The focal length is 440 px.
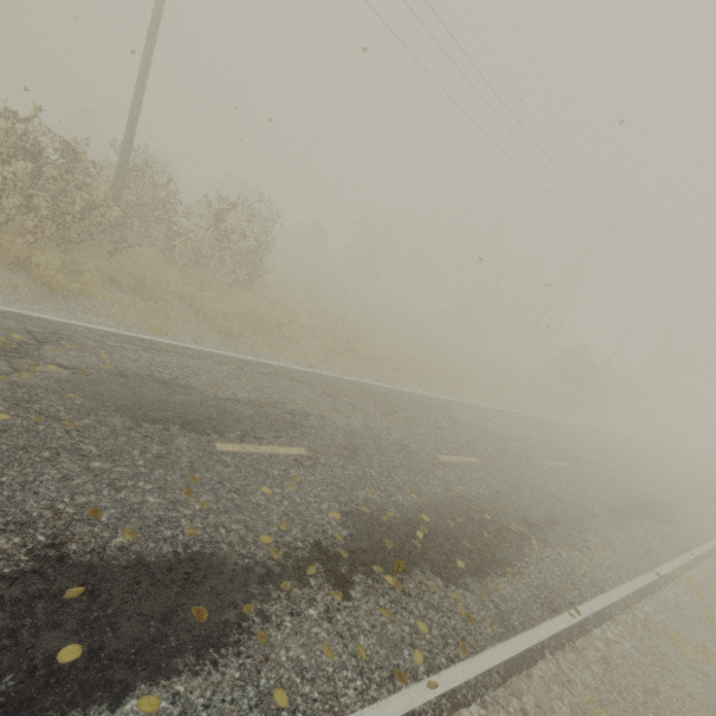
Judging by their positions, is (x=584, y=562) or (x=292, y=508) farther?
(x=584, y=562)

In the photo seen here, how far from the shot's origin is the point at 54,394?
17.8ft

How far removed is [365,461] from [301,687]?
4194mm

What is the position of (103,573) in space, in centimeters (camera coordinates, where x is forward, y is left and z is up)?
(359, 213, -181)

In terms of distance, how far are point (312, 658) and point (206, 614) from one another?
1031 mm

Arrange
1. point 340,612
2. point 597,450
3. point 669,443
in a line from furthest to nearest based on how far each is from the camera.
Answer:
1. point 669,443
2. point 597,450
3. point 340,612

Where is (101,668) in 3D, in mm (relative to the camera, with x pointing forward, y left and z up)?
(2971, 1806, -2188)

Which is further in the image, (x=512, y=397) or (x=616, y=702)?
(x=512, y=397)

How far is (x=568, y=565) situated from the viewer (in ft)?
24.9

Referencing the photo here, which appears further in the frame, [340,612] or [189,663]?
[340,612]

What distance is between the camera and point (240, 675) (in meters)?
3.36

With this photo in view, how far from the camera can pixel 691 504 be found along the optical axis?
16.6 m

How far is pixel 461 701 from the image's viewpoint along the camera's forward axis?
4191 mm

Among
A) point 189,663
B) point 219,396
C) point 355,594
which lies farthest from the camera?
point 219,396

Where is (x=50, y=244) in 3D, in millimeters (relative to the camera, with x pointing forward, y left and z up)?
(9992, 6790, 2467)

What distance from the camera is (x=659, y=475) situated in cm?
1880

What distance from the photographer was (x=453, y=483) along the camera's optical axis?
837 centimetres

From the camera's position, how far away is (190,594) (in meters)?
3.78

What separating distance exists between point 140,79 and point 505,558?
14.9 m

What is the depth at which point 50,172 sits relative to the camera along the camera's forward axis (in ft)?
33.1

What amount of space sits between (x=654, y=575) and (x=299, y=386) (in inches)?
334
